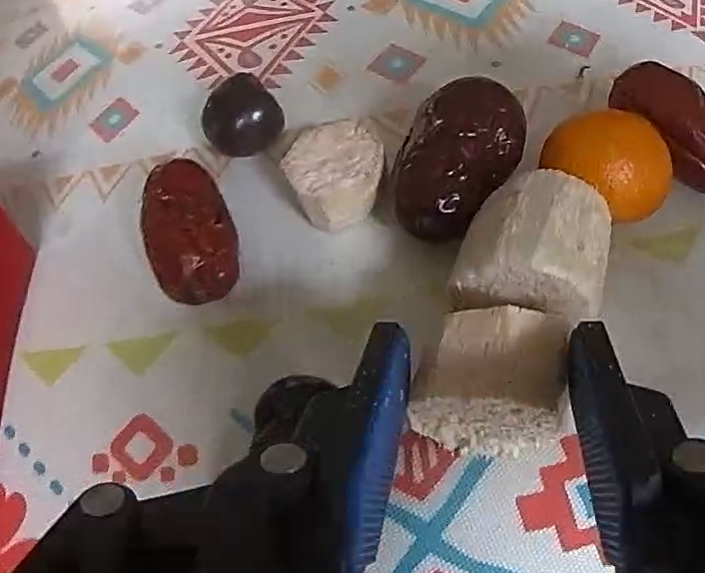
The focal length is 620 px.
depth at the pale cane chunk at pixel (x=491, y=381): 11 cm.
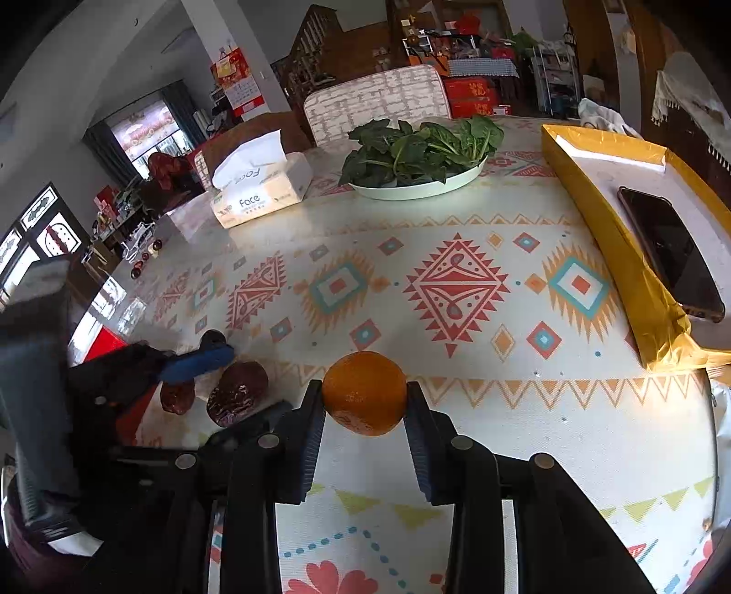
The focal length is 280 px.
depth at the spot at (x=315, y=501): 12 cm.
